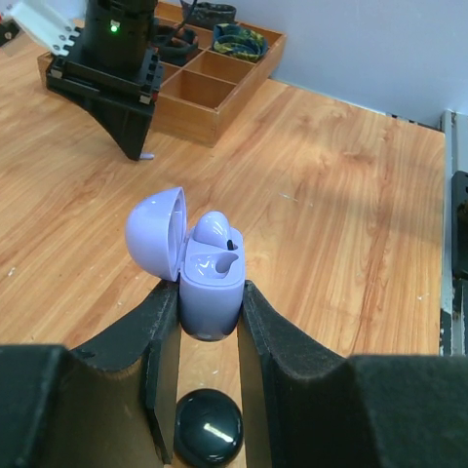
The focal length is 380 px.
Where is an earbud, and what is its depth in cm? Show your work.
Position in the image: (213, 231)
Endpoints: (194, 230), (230, 230)
Apparent span = 230 − 194 = 36 px
Real span ≈ 1.3 cm
Depth = focal length × real span / apparent span = 380 × 1.3 / 36 = 13.7 cm
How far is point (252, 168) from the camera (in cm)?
46.7
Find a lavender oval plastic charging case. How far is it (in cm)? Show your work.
Position in the image: (165, 249)
Endpoints: (150, 196), (238, 316)
Apparent span = √((238 − 150)² + (316 − 196)²) = 149 px
Real span ≈ 4.7 cm
Depth = focal length × real span / apparent span = 380 × 4.7 / 149 = 12.0 cm
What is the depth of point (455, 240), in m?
0.41
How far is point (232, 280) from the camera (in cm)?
11.4
